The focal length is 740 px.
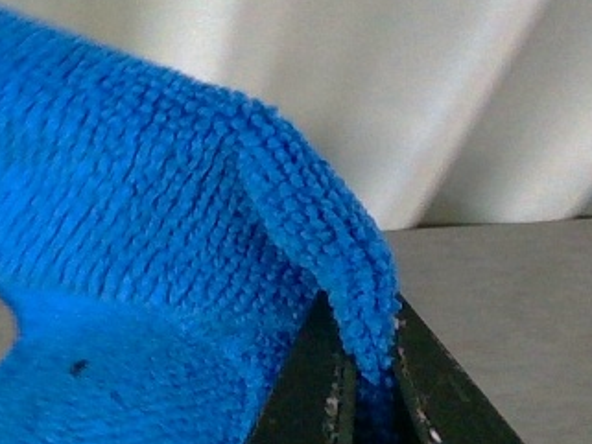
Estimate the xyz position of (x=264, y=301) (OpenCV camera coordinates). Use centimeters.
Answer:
(-0.4, 1.1, 10.3)

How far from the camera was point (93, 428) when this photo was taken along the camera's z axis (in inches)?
5.09

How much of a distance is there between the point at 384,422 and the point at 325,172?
0.03 metres

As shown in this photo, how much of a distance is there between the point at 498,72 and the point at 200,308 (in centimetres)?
40.1

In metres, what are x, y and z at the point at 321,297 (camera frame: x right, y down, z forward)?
(0.003, 0.009, 0.089)

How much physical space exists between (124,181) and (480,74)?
38.3 centimetres

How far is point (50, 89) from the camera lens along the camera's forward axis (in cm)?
10.4

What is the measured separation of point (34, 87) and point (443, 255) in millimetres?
503

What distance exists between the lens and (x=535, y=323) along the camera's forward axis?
0.56 m

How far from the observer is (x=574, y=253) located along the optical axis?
0.62 metres

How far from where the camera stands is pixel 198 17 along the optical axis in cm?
36.0

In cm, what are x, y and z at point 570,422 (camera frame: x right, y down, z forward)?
(18.4, 13.4, 50.7)

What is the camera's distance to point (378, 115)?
1.606 feet

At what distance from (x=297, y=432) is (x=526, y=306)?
0.53m

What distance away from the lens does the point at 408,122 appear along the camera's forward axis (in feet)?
1.59

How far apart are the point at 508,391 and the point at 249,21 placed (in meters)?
0.31

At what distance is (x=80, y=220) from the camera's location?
0.379 ft

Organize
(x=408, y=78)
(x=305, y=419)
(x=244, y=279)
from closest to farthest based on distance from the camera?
(x=305, y=419), (x=244, y=279), (x=408, y=78)

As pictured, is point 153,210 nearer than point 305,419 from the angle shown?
No

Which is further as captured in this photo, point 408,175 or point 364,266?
point 408,175

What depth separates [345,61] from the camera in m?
0.46

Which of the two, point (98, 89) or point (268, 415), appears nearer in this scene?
point (268, 415)

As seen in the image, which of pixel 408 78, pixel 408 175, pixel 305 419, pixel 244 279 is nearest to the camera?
pixel 305 419
